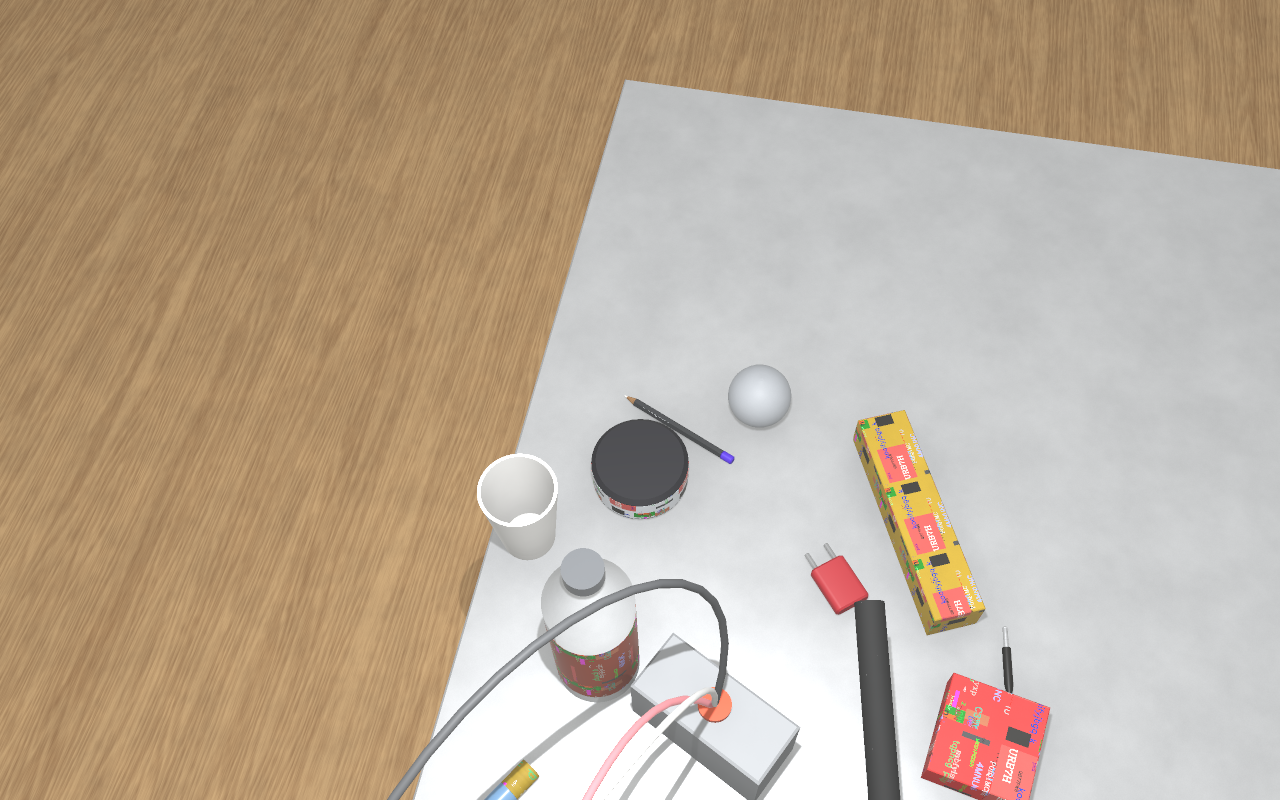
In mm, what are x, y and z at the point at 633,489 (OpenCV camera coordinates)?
(-6, 77, 1017)

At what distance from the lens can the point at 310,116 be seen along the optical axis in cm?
228.9

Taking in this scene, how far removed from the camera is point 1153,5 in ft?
7.840

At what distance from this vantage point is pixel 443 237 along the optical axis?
2135 millimetres

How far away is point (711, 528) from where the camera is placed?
40.75 inches

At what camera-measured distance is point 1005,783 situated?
2.933ft

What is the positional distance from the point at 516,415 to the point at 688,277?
0.829m

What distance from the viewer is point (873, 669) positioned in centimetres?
83.0

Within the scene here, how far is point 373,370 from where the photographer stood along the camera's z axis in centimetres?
199.6

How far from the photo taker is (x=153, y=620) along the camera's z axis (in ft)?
5.850

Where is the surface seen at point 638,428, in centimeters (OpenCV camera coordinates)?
(-0.1, 2.5, 104.6)

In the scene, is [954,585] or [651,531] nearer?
[954,585]

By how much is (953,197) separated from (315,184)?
4.484 ft

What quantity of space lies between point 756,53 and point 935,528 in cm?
157.1

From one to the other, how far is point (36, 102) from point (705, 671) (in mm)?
2040

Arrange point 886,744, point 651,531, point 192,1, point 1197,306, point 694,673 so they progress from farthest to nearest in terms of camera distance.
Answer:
point 192,1 → point 1197,306 → point 651,531 → point 694,673 → point 886,744

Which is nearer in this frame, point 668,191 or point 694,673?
point 694,673
